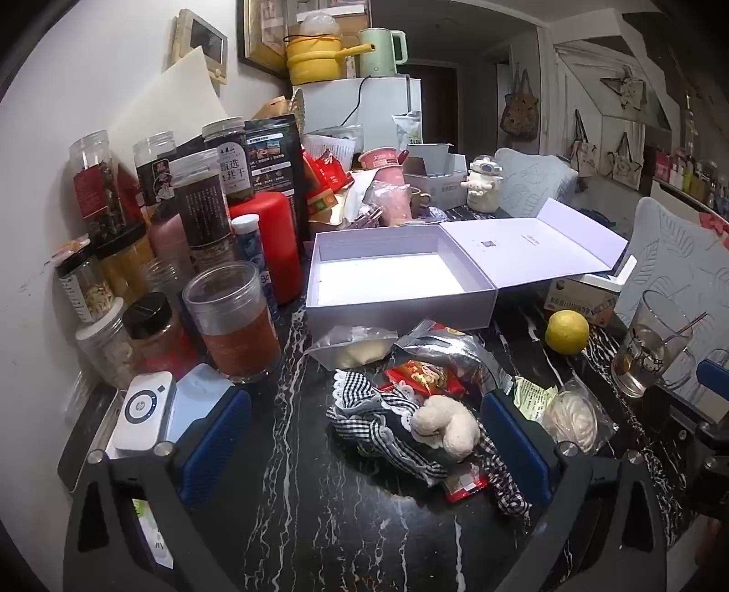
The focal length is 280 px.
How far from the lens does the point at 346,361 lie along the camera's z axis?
0.286 meters

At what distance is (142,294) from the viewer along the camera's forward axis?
0.876ft

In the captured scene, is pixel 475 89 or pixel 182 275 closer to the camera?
pixel 182 275

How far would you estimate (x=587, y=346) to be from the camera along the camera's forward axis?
290mm

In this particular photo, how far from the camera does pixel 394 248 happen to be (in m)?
0.495

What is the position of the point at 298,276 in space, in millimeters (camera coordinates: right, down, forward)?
(-97, -48, 411)

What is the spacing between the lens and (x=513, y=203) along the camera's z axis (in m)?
0.761

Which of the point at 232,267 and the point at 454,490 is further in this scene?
the point at 232,267

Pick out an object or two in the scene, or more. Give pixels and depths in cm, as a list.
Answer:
- open white box (401, 305): 30.4 cm
- checked cloth (365, 421): 19.4 cm
- white plush (444, 426): 17.0 cm

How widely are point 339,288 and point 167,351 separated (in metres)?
0.262

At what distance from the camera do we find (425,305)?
1.003ft

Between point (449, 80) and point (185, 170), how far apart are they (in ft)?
13.582

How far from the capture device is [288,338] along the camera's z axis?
0.344 meters

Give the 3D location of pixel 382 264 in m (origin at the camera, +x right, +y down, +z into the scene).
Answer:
(0.034, -0.074, 0.476)

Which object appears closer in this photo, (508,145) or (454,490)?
(454,490)

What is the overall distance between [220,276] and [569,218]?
0.566 metres

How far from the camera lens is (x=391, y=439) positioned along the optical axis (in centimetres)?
17.2

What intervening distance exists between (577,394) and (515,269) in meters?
0.178
